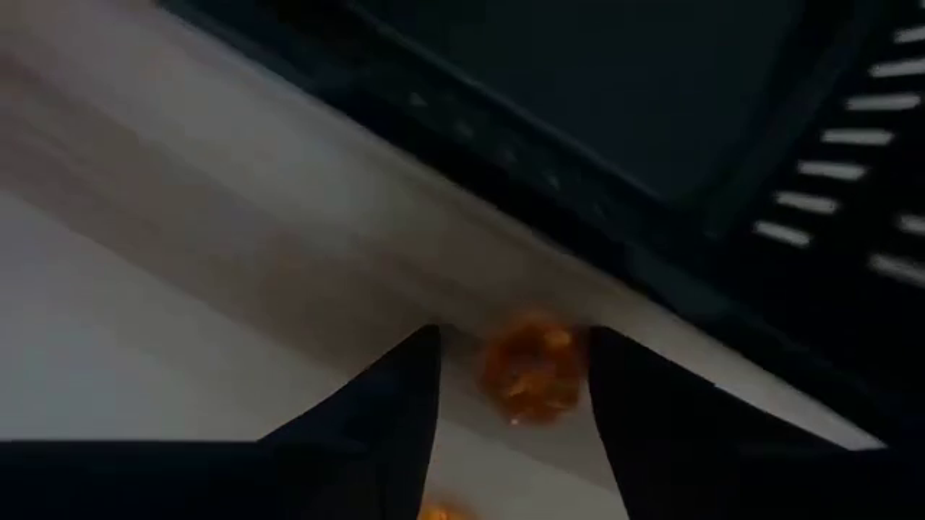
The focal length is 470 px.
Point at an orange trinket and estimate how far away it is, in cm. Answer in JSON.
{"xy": [534, 370], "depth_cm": 10.6}
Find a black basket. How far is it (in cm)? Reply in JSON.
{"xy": [680, 100], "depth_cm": 9.7}
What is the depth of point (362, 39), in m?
0.097
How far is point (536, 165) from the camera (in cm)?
10.0
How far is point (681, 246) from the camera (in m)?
0.102
